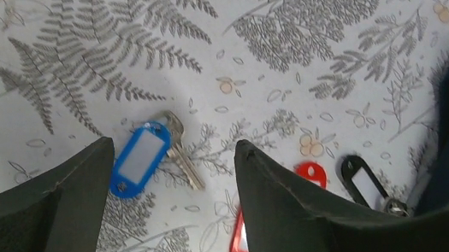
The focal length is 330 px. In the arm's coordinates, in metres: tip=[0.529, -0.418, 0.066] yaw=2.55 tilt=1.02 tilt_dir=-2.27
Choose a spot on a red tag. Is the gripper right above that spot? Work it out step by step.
Red tag: pixel (311, 171)
Where the gripper would land: (157, 147)
Offset right in the image ≈ 0.099 m
Offset up in the image ≈ -0.015 m
Image right, in the arm's axes = (cos(yaw), sin(yaw)) = (cos(2.55), sin(2.55)) = (-0.830, 0.558)
Image up, in the arm's axes = (-sin(yaw), cos(yaw)) = (-0.558, -0.830)
Move = offset right × image right + offset up × image up = 0.099 × (-0.830, 0.558) + (-0.015) × (-0.558, -0.830) = (-0.074, 0.068) m
New position = tip + move = (0.529, -0.418) + (-0.074, 0.068) = (0.455, -0.350) m
Length of the move = √((-0.074)² + 0.068²) = 0.100 m
Lined up (within 0.02 m)? 0.100 ≥ 0.02, so no
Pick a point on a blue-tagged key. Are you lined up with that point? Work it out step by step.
Blue-tagged key: pixel (148, 145)
Where the gripper would land: (157, 147)
Offset right in the image ≈ -0.006 m
Offset up in the image ≈ 0.001 m
Image right, in the arm's axes = (cos(yaw), sin(yaw)) = (cos(2.55), sin(2.55)) = (-0.830, 0.558)
Image up, in the arm's axes = (-sin(yaw), cos(yaw)) = (-0.558, -0.830)
Move = offset right × image right + offset up × image up = -0.006 × (-0.830, 0.558) + 0.001 × (-0.558, -0.830) = (0.004, -0.004) m
New position = tip + move = (0.529, -0.418) + (0.004, -0.004) = (0.533, -0.422) m
Length of the move = √(0.004² + (-0.004)²) = 0.006 m
Lined up (within 0.02 m)? 0.006 < 0.02, so yes
